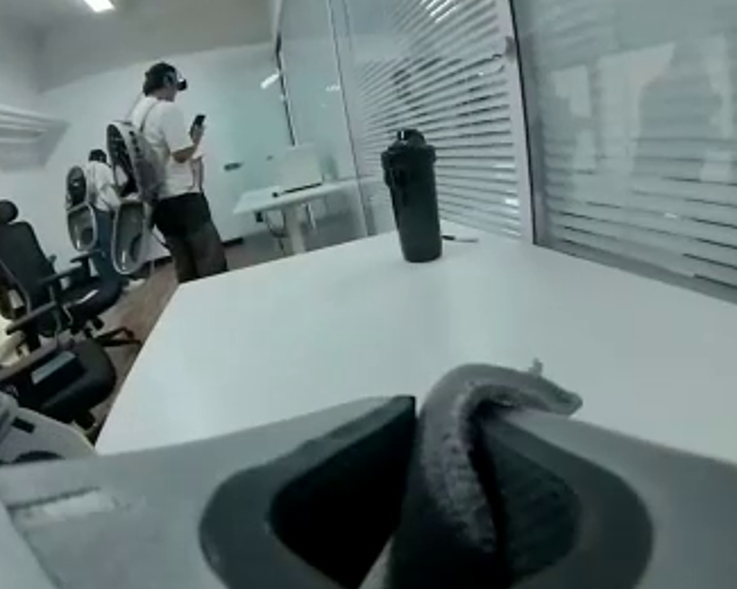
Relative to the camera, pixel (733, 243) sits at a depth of 24.7 centimeters.
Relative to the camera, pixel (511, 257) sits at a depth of 51.2 centimeters.
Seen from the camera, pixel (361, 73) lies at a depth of 112.7 centimeters.
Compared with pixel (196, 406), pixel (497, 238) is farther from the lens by 28.0 centimeters.
